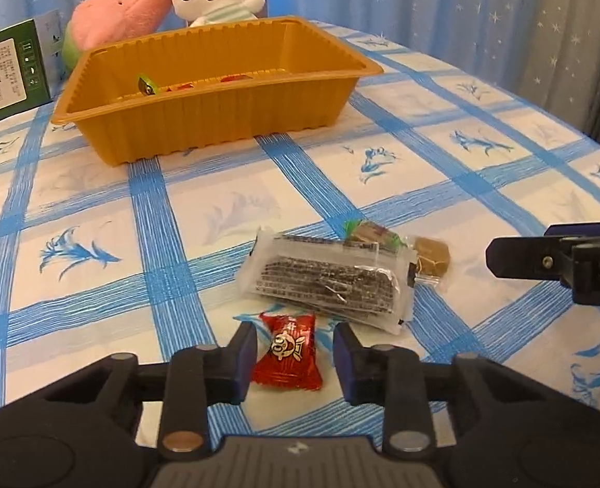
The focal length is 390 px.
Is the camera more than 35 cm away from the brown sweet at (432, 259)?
No.
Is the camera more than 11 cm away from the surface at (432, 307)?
Yes.
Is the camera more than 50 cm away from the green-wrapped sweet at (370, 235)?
No.
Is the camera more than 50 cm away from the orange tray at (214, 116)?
No.
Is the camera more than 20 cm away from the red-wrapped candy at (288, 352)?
No.
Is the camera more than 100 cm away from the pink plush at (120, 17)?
No.
